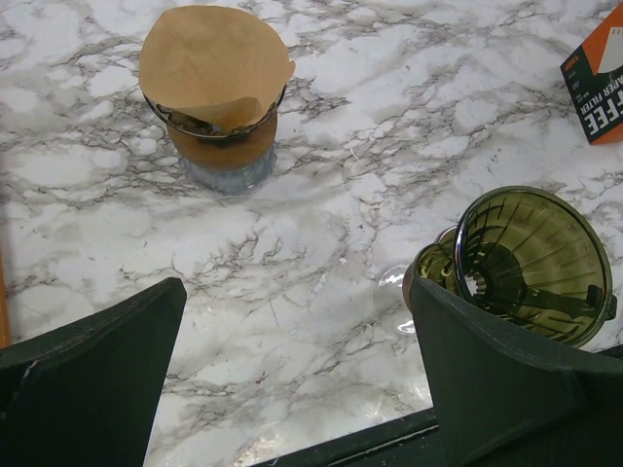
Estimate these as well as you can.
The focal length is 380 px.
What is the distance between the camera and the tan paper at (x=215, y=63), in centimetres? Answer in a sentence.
That's 31.2 centimeters.

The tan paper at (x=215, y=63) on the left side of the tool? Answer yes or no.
yes

